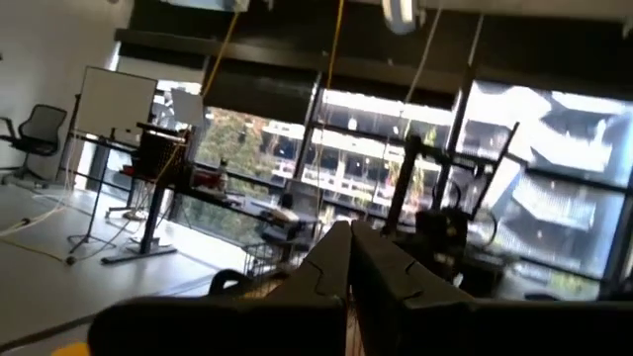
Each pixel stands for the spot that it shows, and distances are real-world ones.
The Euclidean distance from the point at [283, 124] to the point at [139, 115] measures 5.3 ft.
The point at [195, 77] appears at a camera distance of 13.3 ft.
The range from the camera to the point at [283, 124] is 12.0 ft.
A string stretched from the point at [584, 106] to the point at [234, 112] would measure 11.6 ft.
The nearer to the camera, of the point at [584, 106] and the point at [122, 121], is the point at [584, 106].
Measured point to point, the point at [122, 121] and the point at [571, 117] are 15.1 ft apart.
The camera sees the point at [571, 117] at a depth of 9.4 ft.
